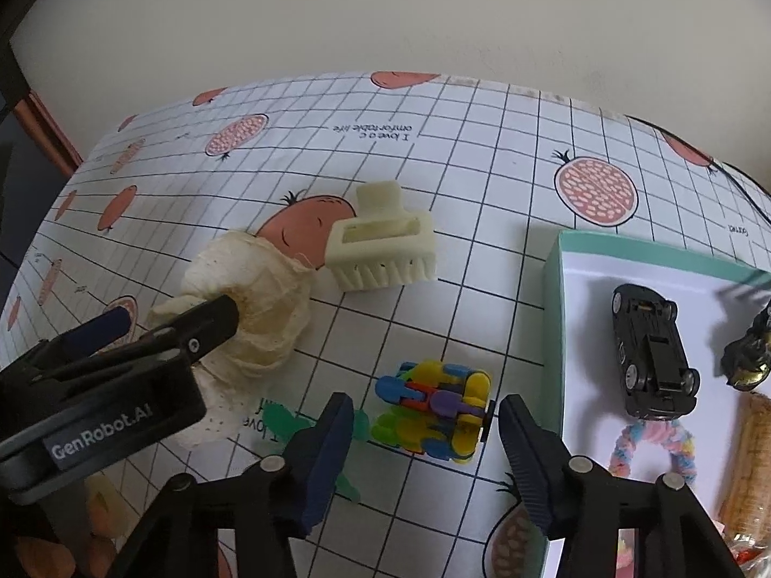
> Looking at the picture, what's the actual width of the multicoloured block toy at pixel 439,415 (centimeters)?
3.9 cm
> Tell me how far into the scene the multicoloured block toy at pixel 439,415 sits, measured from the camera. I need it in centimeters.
11.0 cm
